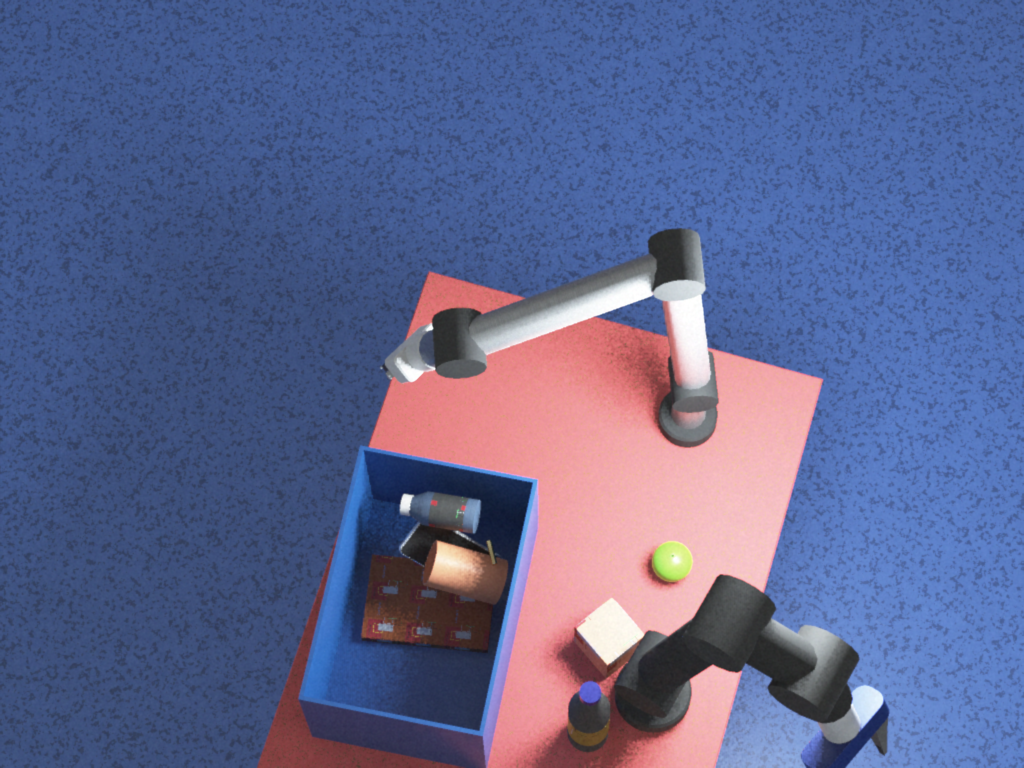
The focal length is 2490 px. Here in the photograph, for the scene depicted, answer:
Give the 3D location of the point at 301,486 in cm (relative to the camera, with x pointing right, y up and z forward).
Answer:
(-38.6, -18.8, 457.7)

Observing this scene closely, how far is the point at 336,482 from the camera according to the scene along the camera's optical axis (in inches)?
180.26

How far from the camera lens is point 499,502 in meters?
3.660

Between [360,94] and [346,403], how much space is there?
0.648 metres

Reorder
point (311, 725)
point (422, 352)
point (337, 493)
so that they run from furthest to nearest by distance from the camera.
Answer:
point (337, 493), point (311, 725), point (422, 352)

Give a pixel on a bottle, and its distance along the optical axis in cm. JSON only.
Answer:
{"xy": [442, 511], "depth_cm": 356.4}

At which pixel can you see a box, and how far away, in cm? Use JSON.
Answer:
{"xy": [608, 637], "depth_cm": 360.8}

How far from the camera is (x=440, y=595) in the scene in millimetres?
3692

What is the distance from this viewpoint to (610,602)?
3627 mm

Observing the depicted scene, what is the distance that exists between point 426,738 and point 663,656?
1.232 feet

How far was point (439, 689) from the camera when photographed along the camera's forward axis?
3659mm

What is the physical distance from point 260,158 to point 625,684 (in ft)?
5.595

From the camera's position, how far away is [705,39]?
16.105ft

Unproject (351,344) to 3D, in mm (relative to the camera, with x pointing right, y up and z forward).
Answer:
(-301, 74, 4679)

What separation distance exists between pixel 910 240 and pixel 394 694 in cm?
160.5

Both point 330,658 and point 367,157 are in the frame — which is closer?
point 330,658

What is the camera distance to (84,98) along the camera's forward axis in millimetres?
4878

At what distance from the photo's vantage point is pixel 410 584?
145.62 inches

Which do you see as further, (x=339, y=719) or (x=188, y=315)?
(x=188, y=315)
